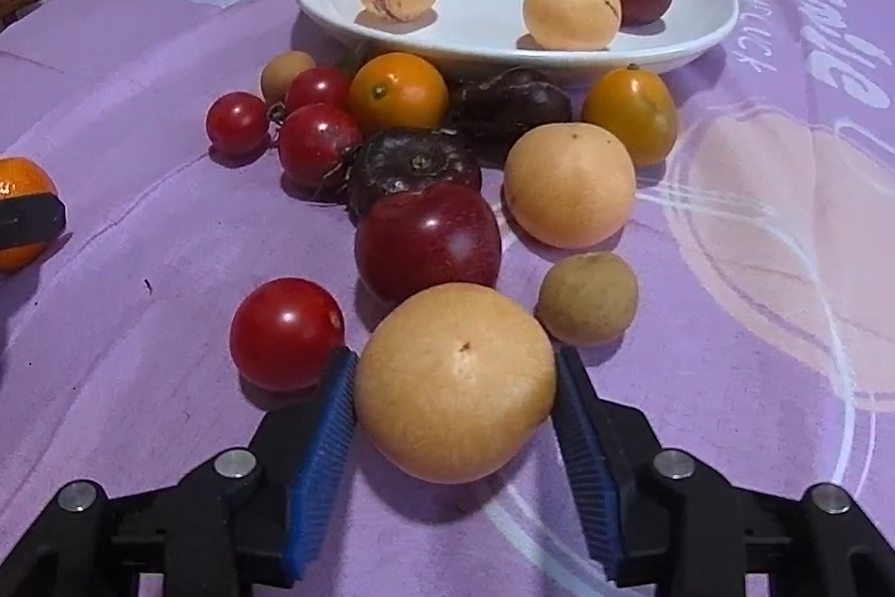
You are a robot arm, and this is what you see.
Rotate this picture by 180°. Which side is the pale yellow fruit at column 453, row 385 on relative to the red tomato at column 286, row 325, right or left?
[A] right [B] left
B
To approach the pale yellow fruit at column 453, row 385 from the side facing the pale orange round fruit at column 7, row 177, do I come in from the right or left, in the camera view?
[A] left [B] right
A
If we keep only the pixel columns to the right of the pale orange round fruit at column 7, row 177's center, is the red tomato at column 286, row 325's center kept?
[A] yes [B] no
A
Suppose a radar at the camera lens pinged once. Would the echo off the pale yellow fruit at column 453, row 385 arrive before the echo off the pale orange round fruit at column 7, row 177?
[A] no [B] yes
B
